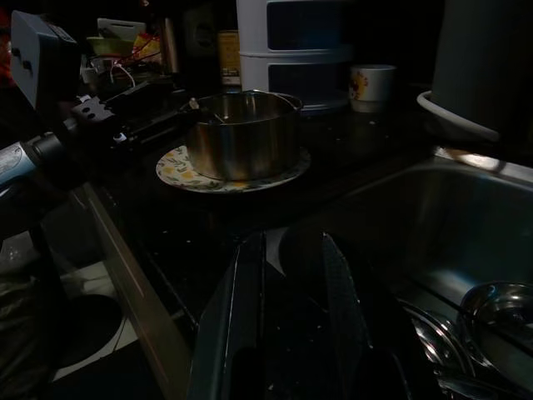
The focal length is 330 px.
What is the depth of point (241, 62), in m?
0.692
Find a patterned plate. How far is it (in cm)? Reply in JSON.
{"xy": [175, 170], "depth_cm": 41.6}
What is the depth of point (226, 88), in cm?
97.2
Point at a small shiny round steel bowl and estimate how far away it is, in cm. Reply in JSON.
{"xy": [502, 304], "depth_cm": 42.7}
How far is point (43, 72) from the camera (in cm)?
24.2
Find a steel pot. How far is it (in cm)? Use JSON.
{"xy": [254, 146], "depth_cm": 36.3}
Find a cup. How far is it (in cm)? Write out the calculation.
Pixel: (371, 79)
Opposite edges: (349, 86), (389, 90)
Size in pixels = √((389 − 349)² + (90 − 86)²) = 40 px
Physical size ≈ 7.8 cm
Distance = focal length × physical size ÷ size in pixels = 330 × 7.8 ÷ 40 = 64.3 cm
